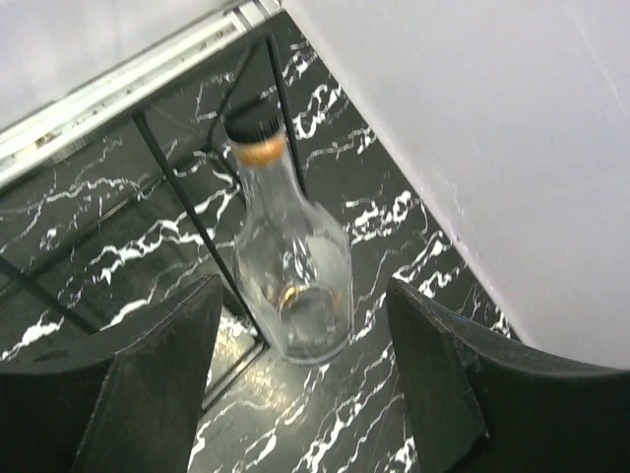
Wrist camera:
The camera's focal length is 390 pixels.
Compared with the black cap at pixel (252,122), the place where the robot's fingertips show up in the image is lower.
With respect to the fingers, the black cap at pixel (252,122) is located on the left.
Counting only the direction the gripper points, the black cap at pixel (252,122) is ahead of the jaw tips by 8.1 centimeters.
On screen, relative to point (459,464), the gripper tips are higher.
